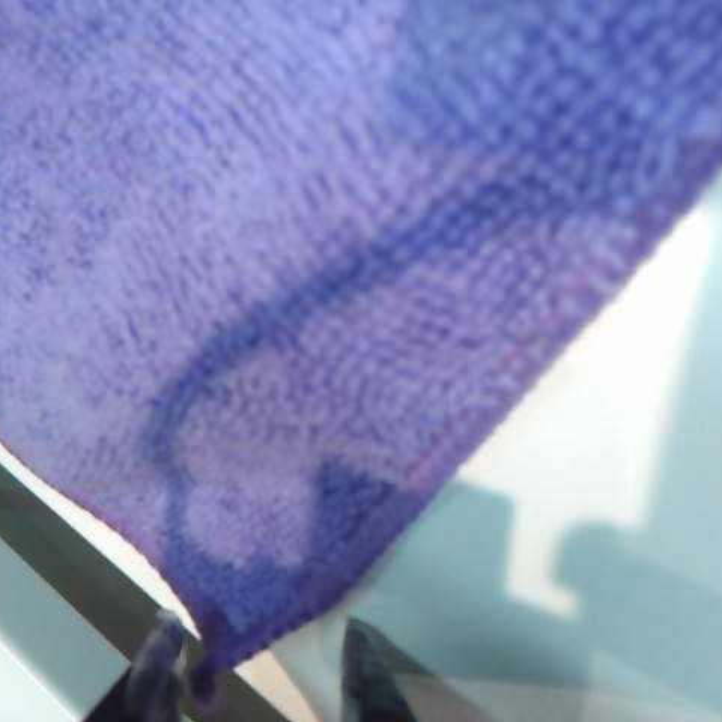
Am I supposed to move up or down in my camera frame to point at the cloth at 181,294?
Answer:
up
how far in front of the tool tip is the cloth at 181,294, along the approach
Answer:
about 0.7in
Is the cloth at 181,294 sitting left or right of the fingertips?
Answer:
left
